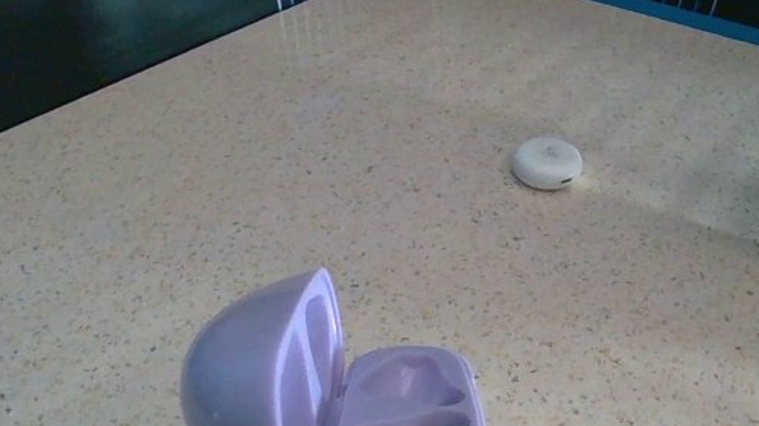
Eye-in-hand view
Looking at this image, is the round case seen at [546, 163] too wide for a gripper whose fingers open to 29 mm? yes
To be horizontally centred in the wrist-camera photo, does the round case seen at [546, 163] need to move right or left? left
